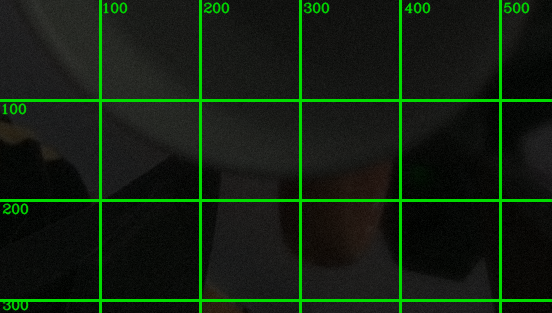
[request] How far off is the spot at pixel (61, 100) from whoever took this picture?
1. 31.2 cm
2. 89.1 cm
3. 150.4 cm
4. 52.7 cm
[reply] 2
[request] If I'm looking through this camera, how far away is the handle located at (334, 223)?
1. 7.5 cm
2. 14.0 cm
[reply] 2
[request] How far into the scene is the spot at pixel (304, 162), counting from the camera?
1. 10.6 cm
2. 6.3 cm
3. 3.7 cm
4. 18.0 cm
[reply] 1
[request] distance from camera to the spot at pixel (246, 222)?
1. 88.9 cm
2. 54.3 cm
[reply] 1
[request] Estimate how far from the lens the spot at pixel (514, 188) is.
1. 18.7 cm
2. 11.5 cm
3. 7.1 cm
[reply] 2
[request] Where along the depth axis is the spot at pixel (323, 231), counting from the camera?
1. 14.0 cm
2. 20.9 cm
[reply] 1
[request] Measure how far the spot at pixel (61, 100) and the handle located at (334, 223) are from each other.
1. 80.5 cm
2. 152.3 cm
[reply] 1
